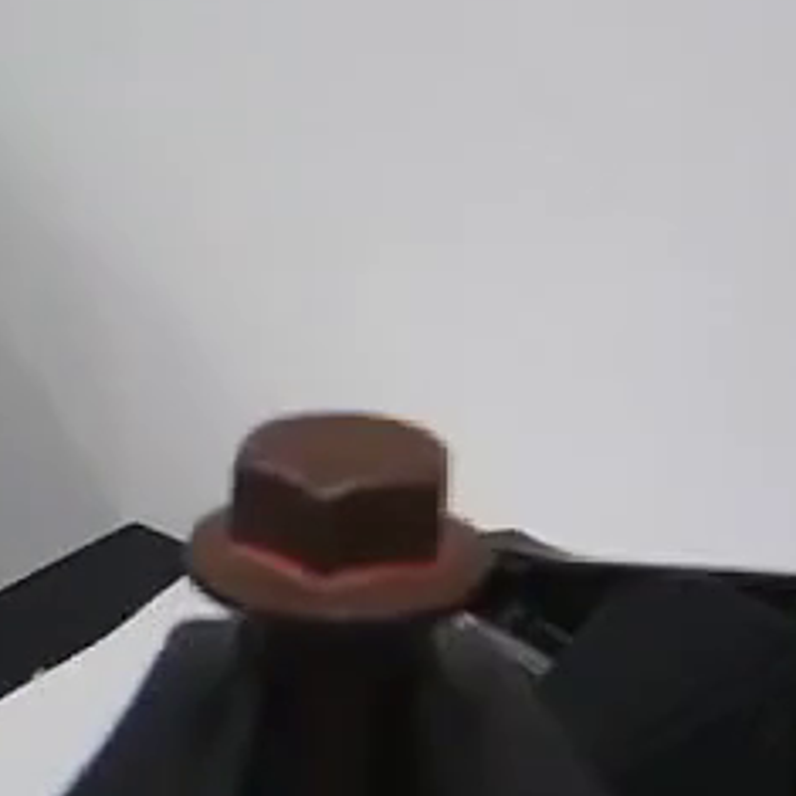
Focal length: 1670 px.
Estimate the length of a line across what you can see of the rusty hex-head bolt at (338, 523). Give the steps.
Physical size ≈ 1.4 cm
Endpoints: (338, 414), (338, 621)
Size in the image = 621 - 414 = 207 px
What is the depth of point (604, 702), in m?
0.150
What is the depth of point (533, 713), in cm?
10.2
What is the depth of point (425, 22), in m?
0.764
